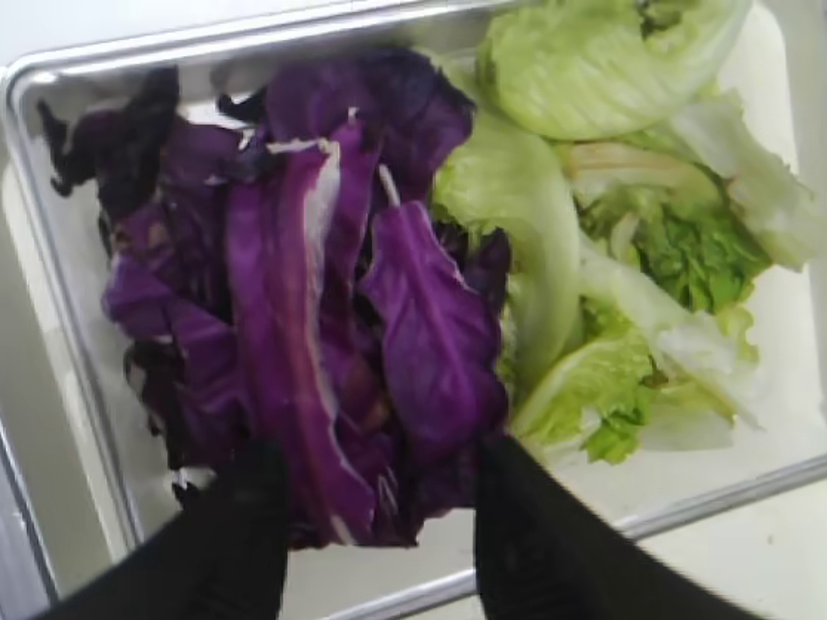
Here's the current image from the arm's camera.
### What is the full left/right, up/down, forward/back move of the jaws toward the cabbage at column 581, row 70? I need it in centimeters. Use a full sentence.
Relative to the gripper's fingertips, the cabbage at column 581, row 70 is positioned 5.0 centimetres right, 6.2 centimetres up and 8.8 centimetres forward.

